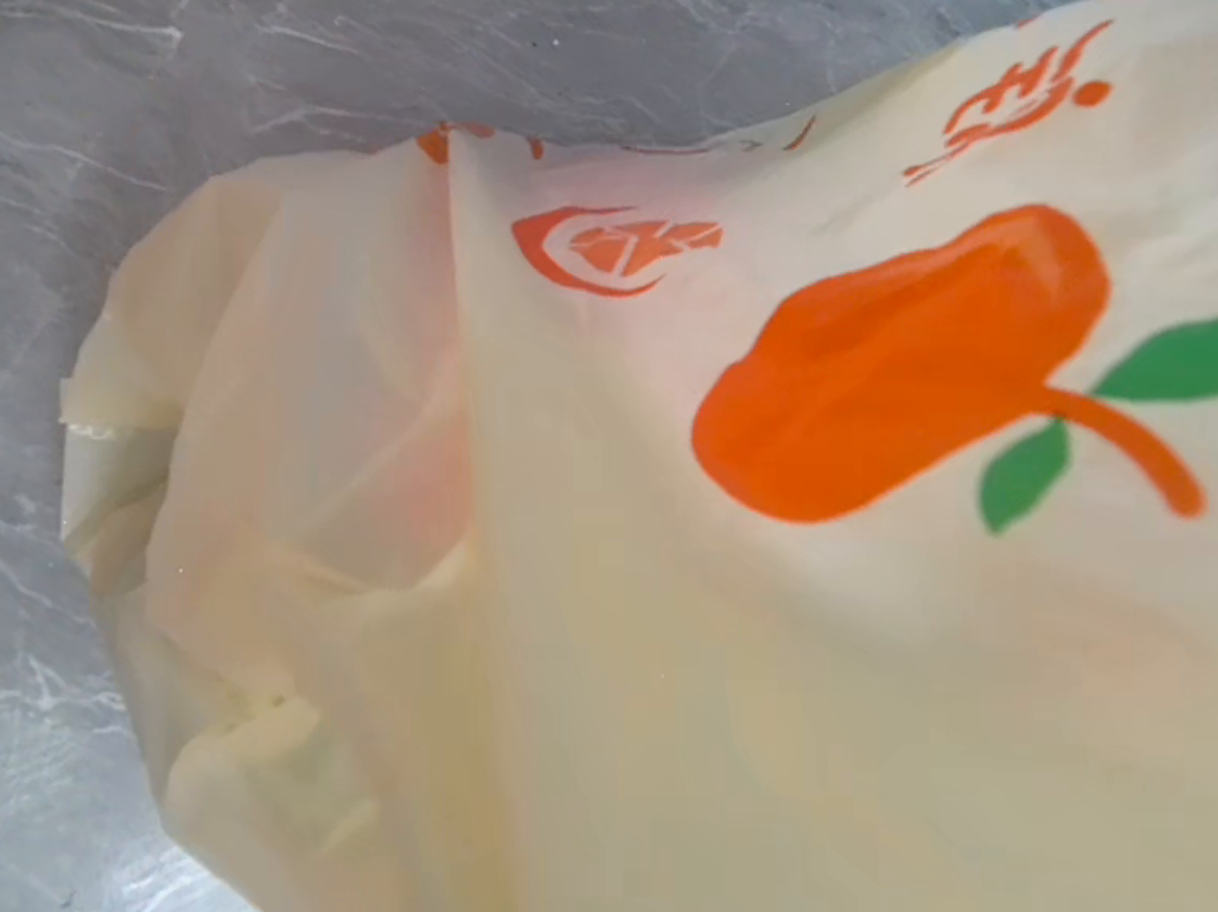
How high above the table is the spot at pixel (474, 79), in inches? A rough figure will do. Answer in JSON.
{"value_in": 0}

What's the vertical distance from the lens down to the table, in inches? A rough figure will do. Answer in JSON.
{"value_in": 11}

